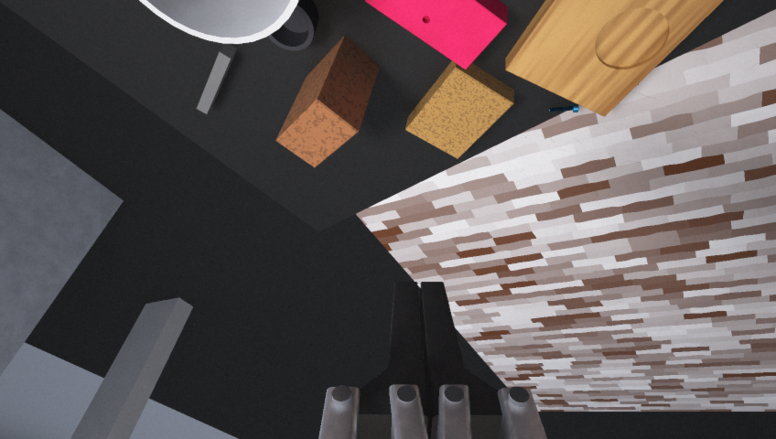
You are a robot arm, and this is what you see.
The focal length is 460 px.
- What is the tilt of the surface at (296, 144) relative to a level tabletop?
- 0°.
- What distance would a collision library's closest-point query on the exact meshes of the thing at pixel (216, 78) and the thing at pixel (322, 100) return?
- 0.05 meters.
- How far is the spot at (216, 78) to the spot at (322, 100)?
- 0.11 meters.
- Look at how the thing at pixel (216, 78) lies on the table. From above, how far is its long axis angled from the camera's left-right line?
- 57°.
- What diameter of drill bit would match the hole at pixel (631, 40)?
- 0.04 meters.
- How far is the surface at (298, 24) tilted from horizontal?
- 0°.
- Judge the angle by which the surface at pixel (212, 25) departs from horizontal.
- 90°.
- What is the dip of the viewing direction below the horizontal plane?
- 38°.
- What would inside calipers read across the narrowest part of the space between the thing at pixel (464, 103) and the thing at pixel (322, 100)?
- 0.04 meters.
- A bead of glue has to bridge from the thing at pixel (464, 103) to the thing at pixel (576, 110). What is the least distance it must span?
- 0.03 meters.
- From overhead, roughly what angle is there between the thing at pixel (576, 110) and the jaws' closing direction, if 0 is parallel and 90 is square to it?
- 13°.
